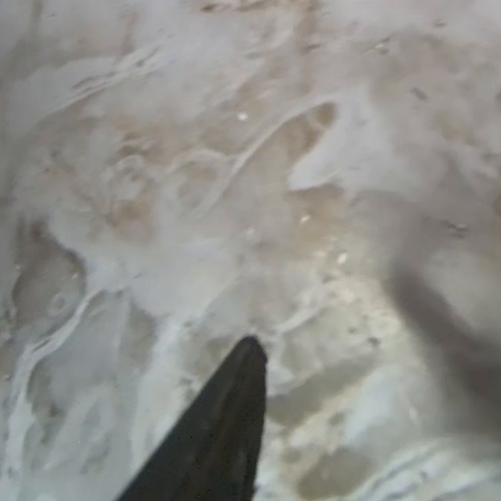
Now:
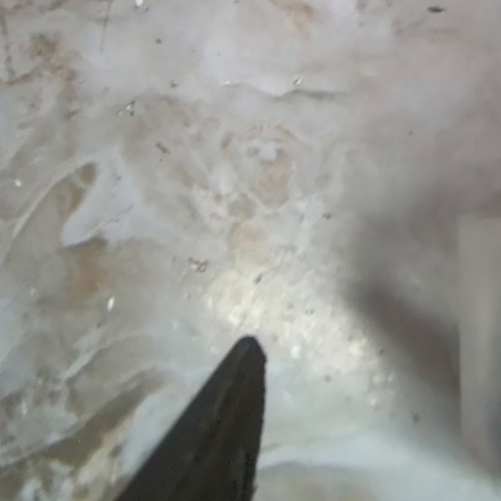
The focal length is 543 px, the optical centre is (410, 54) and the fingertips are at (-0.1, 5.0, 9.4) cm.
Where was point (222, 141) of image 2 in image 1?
[498, 92]
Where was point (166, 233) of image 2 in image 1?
[417, 189]
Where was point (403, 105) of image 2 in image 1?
out of view
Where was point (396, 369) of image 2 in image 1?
out of view
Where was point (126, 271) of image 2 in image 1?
[364, 225]
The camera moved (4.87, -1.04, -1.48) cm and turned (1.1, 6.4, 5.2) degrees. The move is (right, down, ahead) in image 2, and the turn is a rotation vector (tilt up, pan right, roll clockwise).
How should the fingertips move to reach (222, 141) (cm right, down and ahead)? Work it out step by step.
In image 1: (498, 92)
Lens distortion: small
With the camera's turn undone = (498, 92) rotated by (-1.1, -6.4, -5.2) degrees = (440, 97)
Disparity in x = 440 − 222 = 218 px
Pixels from centre = 440 − 410 = 30 px
Depth = (focal length × move right − pixels from centre × move ahead) ÷ disparity = (543 × 4.87 − 30 × (-1.48)) ÷ 218 = (2644.41 − (-44.4)) ÷ 218 = 2688.81 ÷ 218 = 12.3 cm
Right of the camera ≈ -4.3 cm
Down from the camera ≈ 1.8 cm
Offset = (right, down, depth) − fingertips = (-4.3, 1.8, 12.3) − (-0.1, 5.0, 9.4) = (-4.2, -3.2, 2.9) cm
Would closing now pinch that exact spot? no
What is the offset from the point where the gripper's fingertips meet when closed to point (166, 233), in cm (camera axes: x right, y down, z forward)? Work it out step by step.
In image 1: (417, 189)
Lens distortion: small
With the camera's turn undone = (417, 189) rotated by (-1.1, -6.4, -5.2) degrees = (369, 202)
Disparity in x = 369 − 166 = 203 px
Pixels from centre = 369 − 410 = -41 px
Depth = (focal length × move right − pixels from centre × move ahead) ÷ disparity = (543 × 4.87 − (-41) × (-1.48)) ÷ 203 = (2644.41 − 60.68) ÷ 203 = 2583.73 ÷ 203 = 12.7 cm
Right of the camera ≈ -5.7 cm
Down from the camera ≈ 3.9 cm
Offset = (right, down, depth) − fingertips = (-5.7, 3.9, 12.7) − (-0.1, 5.0, 9.4) = (-5.6, -1.1, 3.3) cm
Would closing now pinch that exact spot? no
